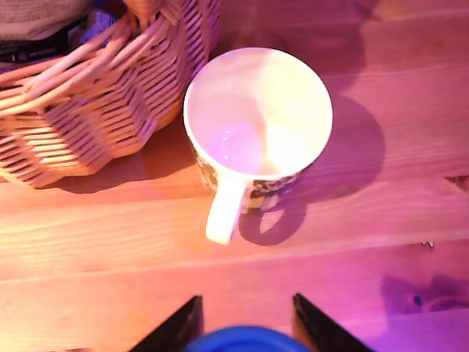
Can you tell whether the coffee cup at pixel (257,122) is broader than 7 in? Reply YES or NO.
NO.

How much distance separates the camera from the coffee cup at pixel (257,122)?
The coffee cup at pixel (257,122) sits about 12.3 in away.

